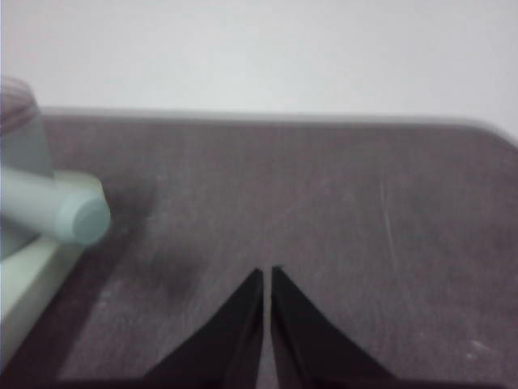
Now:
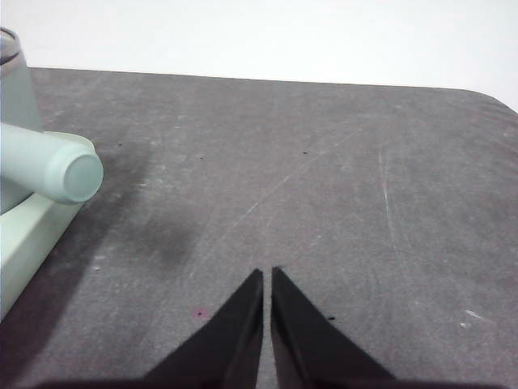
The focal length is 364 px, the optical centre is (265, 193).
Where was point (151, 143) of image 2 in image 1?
[157, 178]
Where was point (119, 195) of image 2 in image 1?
[125, 230]
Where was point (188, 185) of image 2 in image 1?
[193, 219]
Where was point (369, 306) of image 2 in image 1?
[374, 339]
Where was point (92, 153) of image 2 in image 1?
[100, 196]
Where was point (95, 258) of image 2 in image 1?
[102, 294]
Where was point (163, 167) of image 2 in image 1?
[168, 201]
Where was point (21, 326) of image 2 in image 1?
[29, 364]
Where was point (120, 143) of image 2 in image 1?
[127, 180]
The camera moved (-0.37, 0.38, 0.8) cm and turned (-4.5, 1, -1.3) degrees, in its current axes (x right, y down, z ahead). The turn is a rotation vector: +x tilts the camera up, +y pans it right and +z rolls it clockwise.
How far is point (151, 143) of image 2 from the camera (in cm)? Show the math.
In image 1: (157, 178)
Lens distortion: small
With the camera's turn undone = (157, 178) rotated by (4.5, -1, 1.3) degrees = (150, 146)
Shift in y = 146 − 143 = 3 px, too small to triangulate
Depth ≈ 44.9 cm
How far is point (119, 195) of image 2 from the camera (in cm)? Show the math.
In image 1: (125, 230)
Lens distortion: small
With the camera's turn undone = (125, 230) rotated by (4.5, -1, 1.3) degrees = (118, 198)
Shift in y = 198 − 195 = 3 px, too small to triangulate
Depth ≈ 35.4 cm
